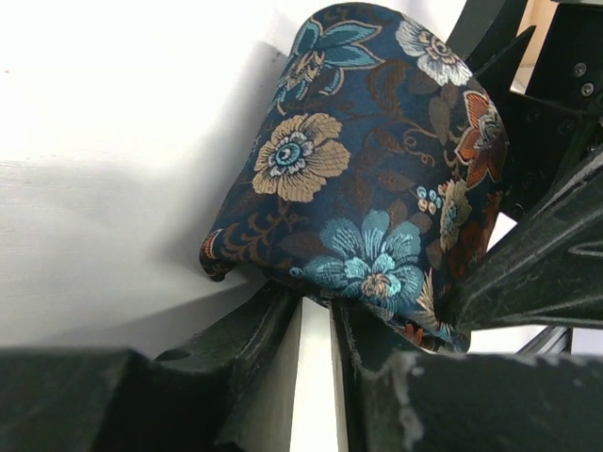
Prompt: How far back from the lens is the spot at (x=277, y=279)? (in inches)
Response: 4.4

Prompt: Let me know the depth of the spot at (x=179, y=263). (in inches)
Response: 4.7

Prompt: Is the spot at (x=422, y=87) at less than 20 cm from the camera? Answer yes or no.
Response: Yes

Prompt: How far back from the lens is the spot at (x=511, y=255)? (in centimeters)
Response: 10.0

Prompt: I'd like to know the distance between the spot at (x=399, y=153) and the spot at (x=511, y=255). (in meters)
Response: 0.039

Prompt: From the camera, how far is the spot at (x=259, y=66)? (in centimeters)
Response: 13.6

